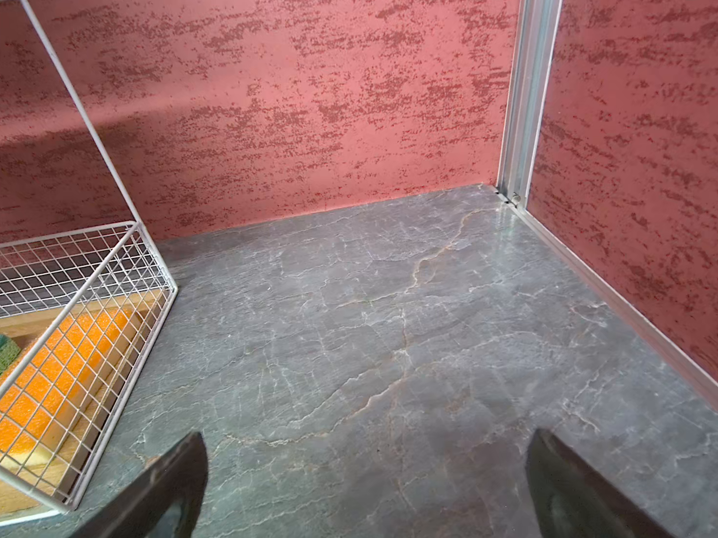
Determine whether point x=710, y=19 is positioned at a distance of less than 10 cm from the camera.

no

Quick one: depth of point x=68, y=401?

~21.5 cm

Depth reading at point x=171, y=455?

~8.2 cm

Distance, point x=128, y=478 to point x=54, y=469?

~4.3 cm

Which one is more in the foreground, point x=183, y=191 or point x=128, y=478?

point x=128, y=478

Relative to the camera, is point x=54, y=469 farther off than point x=89, y=165?

no

How far do you reckon point x=171, y=455 is from point x=183, y=191?

~43.4 cm

